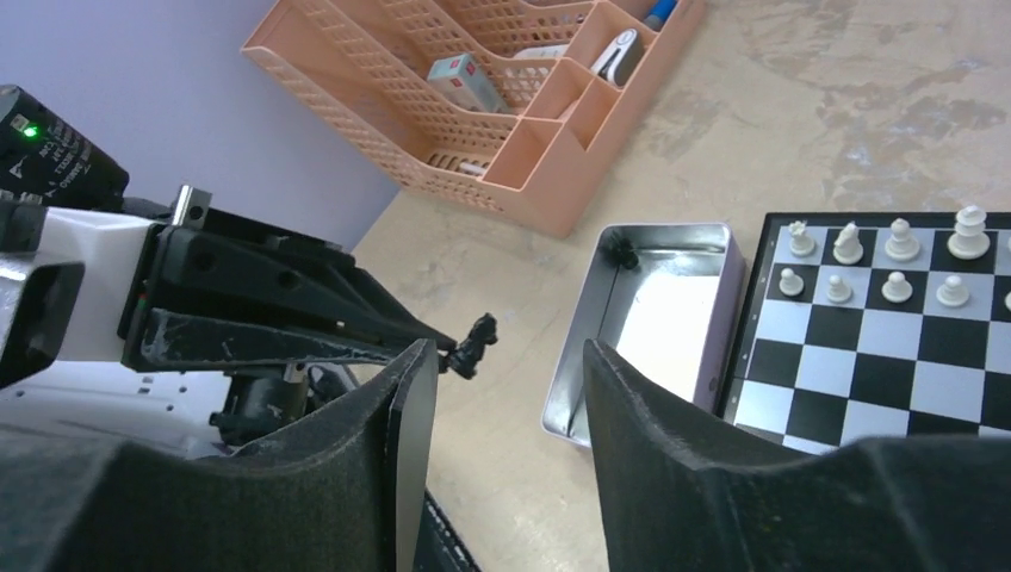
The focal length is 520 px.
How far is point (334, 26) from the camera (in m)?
0.58
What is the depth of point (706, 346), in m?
0.36
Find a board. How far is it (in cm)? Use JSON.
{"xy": [868, 366], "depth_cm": 33.0}
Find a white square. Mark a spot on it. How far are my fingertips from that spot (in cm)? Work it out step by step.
Where the fingertips would meet: at (509, 347), depth ~ 15.0 cm
White square: at (946, 384), depth ~ 30.4 cm
Forward = object depth - fingertip depth = 30.4 - 15.0 = 15.4 cm
Right of the fingertips ~ 25.7 cm
Down from the fingertips ~ 3.8 cm
Straight-line distance = sqrt(forward**2 + right**2 + down**2) = sqrt(15.4**2 + 25.7**2 + 3.8**2) = 30.2 cm
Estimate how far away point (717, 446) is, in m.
0.07
